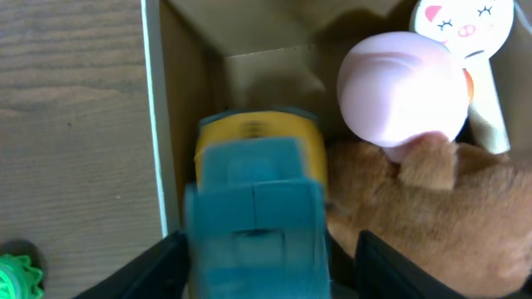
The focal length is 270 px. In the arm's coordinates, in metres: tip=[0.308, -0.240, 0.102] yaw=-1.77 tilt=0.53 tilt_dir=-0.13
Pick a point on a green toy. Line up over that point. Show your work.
Green toy: at (21, 276)
Where the gripper would land: (265, 245)
Offset right in the picture ≈ -0.185 m
Offset up in the picture ≈ -0.055 m
Picture right, in the arm's axes = (cos(yaw), sin(yaw)) = (cos(-1.77), sin(-1.77)) = (-0.198, -0.980)
Picture up, in the arm's axes = (-sin(yaw), cos(yaw)) = (0.980, -0.198)
Move = offset right · picture right + offset up · picture up = -0.185 · (-0.198, -0.980) + (-0.055) · (0.980, -0.198) = (-0.017, 0.192) m
New position = tip + move = (0.308, -0.240) + (-0.017, 0.192) = (0.291, -0.048) m
Length of the move = √((-0.017)² + 0.192²) = 0.193 m
Already lined up (within 0.02 m)? 0.193 ≥ 0.02, so no
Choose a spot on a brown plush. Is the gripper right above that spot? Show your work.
Brown plush: at (444, 203)
Where the gripper would land: (265, 245)
Offset right in the picture ≈ 0.078 m
Offset up in the picture ≈ 0.013 m
Picture right, in the arm's axes = (cos(yaw), sin(yaw)) = (cos(-1.77), sin(-1.77)) = (-0.198, -0.980)
Picture up, in the arm's axes = (-sin(yaw), cos(yaw)) = (0.980, -0.198)
Move = offset right · picture right + offset up · picture up = 0.078 · (-0.198, -0.980) + 0.013 · (0.980, -0.198) = (-0.003, -0.079) m
New position = tip + move = (0.308, -0.240) + (-0.003, -0.079) = (0.305, -0.319) m
Length of the move = √((-0.003)² + (-0.079)²) = 0.079 m
Lined up (within 0.02 m)? 0.079 ≥ 0.02, so no
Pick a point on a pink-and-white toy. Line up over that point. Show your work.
Pink-and-white toy: at (468, 24)
Where the gripper would land: (265, 245)
Offset right in the picture ≈ 0.101 m
Offset up in the picture ≈ 0.102 m
Picture right, in the arm's axes = (cos(yaw), sin(yaw)) = (cos(-1.77), sin(-1.77)) = (-0.198, -0.980)
Picture up, in the arm's axes = (-sin(yaw), cos(yaw)) = (0.980, -0.198)
Move = offset right · picture right + offset up · picture up = 0.101 · (-0.198, -0.980) + 0.102 · (0.980, -0.198) = (0.080, -0.119) m
New position = tip + move = (0.308, -0.240) + (0.080, -0.119) = (0.388, -0.359) m
Length of the move = √(0.080² + (-0.119)²) = 0.143 m
Already lined up (within 0.02 m)? 0.143 ≥ 0.02, so no
